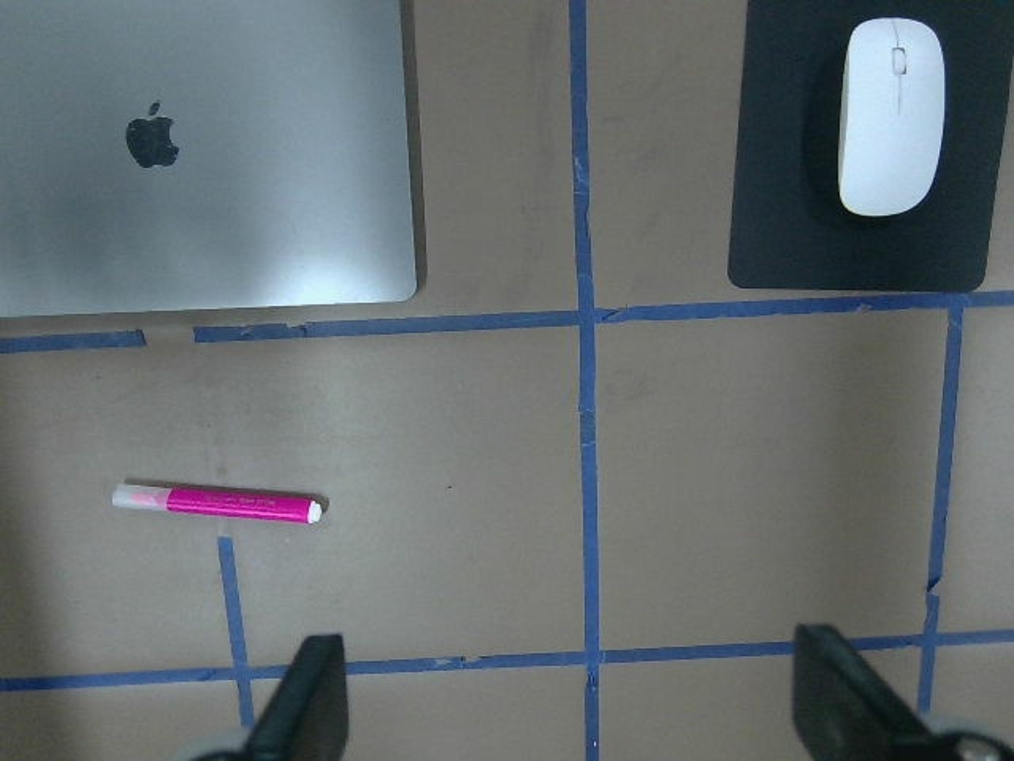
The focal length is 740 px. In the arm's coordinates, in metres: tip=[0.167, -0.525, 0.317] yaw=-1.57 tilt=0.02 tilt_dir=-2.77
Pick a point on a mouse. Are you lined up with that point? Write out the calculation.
Mouse: at (892, 80)
Spot straight below the gripper: (526, 404)
Gap right in the picture: about 0.213 m
Gap up in the picture: about 0.190 m
Picture right, in the arm's axes = (cos(yaw), sin(yaw)) = (cos(-1.57), sin(-1.57)) = (0.001, -1.000)
Picture up, in the arm's axes = (-sin(yaw), cos(yaw)) = (1.000, 0.001)
Move = gap right * picture right + gap up * picture up = 0.213 * (0.001, -1.000) + 0.190 * (1.000, 0.001) = (0.190, -0.213) m
Goal = tip + move = (0.167, -0.525) + (0.190, -0.213) = (0.357, -0.738) m
Distance to move = sqrt(0.190^2 + (-0.213)^2) = 0.285 m
Lined up (within 0.02 m)? 0.285 >= 0.02, so no
